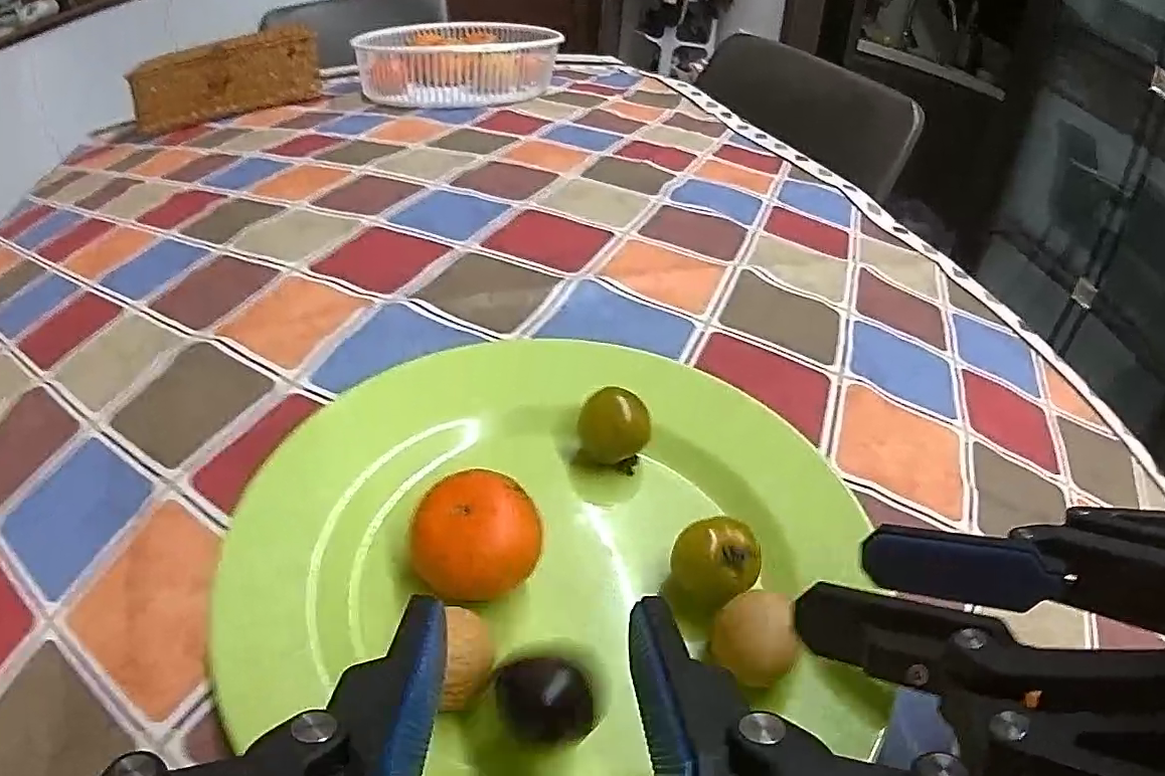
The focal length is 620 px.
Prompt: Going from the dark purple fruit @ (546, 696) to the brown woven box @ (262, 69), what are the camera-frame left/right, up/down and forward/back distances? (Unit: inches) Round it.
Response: Left 14 inches, up 22 inches and forward 18 inches.

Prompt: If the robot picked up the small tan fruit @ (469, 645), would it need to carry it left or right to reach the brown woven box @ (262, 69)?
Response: Left.

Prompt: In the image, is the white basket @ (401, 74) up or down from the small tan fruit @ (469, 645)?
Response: Up.

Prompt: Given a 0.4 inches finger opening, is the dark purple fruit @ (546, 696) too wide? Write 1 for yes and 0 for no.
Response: 1

